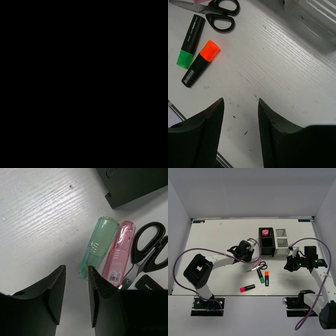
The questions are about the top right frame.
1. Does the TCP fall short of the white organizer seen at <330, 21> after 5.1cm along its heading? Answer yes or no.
Yes.
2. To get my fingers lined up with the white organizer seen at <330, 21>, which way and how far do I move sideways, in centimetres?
Right by 11.7cm.
